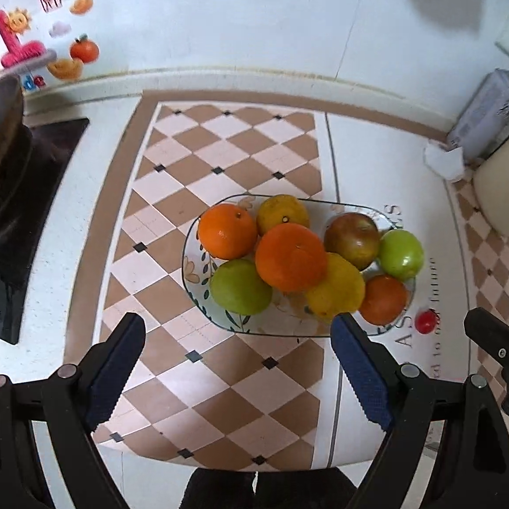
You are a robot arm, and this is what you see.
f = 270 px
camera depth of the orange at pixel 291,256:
9 inches
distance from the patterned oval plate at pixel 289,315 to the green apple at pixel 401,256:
5 inches
